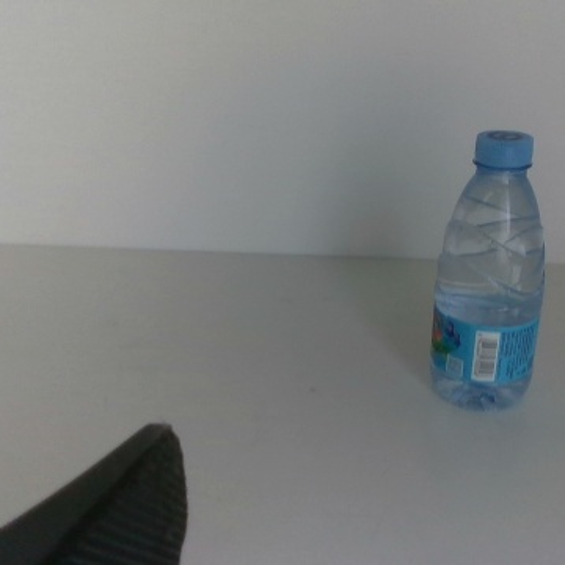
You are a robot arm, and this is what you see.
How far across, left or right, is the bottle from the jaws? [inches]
right: 2.5
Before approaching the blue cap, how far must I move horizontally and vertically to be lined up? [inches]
right: 2.6 and up: 0.2
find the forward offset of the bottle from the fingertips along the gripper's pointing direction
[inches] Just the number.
11.2
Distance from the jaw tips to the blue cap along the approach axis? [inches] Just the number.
11.3
